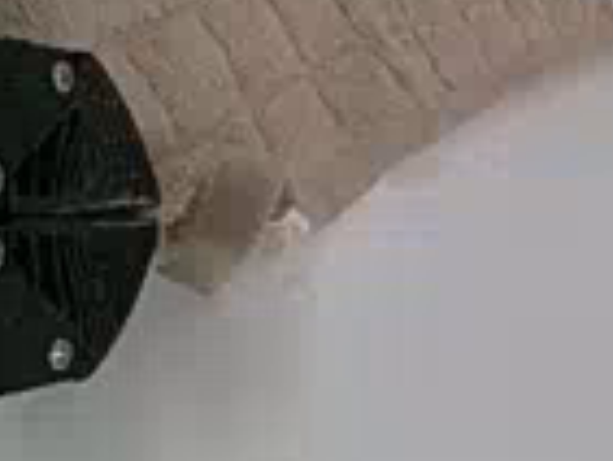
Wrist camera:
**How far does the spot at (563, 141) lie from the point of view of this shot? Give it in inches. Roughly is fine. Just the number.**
15

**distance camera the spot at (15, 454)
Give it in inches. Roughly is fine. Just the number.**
9

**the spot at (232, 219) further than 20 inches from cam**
no

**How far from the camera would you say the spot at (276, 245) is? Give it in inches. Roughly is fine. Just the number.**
11

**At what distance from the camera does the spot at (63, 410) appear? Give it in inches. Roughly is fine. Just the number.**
9

